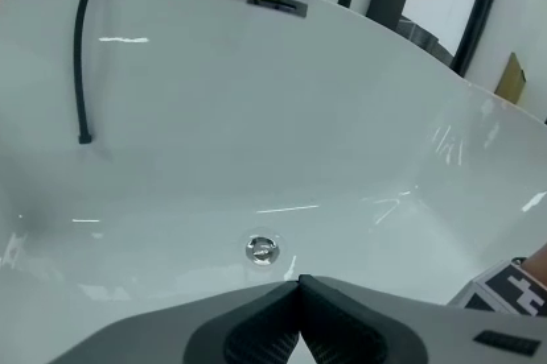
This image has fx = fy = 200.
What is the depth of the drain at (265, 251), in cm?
38.2
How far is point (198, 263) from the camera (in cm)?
31.6
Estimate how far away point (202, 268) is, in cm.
31.2
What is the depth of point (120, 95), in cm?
23.0
